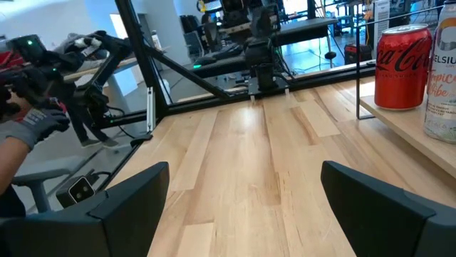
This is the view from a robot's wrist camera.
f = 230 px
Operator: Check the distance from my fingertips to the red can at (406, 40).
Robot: Approx. 35.2 centimeters.
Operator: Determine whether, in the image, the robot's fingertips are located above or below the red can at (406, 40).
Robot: Below.
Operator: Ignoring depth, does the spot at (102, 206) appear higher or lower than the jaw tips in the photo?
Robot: Lower.
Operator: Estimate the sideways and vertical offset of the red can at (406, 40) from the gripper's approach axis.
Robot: 24.2 centimeters to the right and 6.0 centimeters up.
